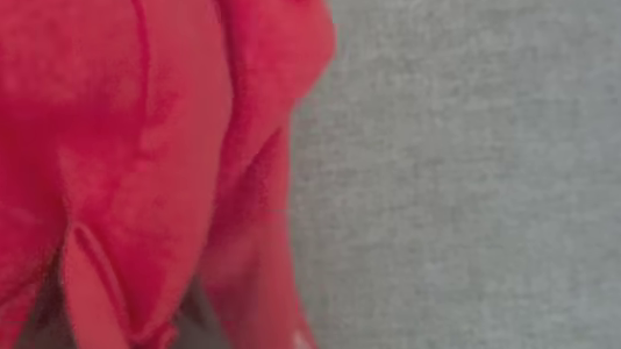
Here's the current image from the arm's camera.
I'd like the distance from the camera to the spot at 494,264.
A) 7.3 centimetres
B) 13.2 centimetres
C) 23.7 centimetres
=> B)
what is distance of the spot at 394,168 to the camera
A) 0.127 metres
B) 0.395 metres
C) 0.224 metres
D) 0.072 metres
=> A)
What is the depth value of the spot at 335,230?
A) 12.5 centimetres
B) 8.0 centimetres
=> A)
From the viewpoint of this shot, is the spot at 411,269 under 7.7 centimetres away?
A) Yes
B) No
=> B)
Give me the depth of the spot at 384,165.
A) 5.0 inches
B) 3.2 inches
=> A)
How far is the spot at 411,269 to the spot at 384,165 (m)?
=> 0.022 metres
